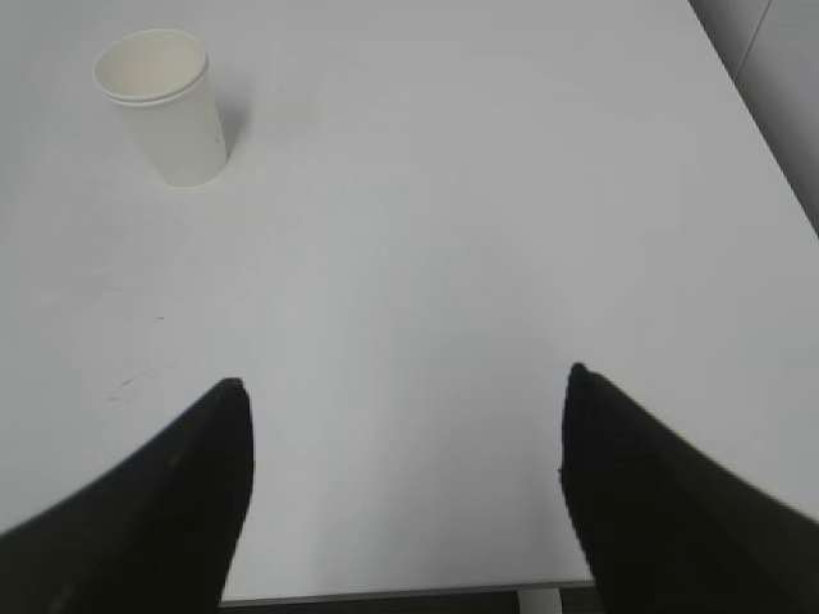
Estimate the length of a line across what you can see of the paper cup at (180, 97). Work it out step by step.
Physical size ≈ 5.9 cm
Opposite edges: (133, 131), (208, 79)
Size in the image = √((208 − 133)² + (131 − 79)²) = 91 px
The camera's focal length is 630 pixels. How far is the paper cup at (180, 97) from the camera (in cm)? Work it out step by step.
Depth = focal length × physical size ÷ size in the image = 630 × 5.9 ÷ 91 = 40.8 cm
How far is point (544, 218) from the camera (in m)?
0.439
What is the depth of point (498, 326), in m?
0.389
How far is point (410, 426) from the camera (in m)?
0.354
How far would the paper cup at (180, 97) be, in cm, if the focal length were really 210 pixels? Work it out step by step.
Depth = focal length × physical size ÷ size in the image = 210 × 5.9 ÷ 91 = 13.6 cm
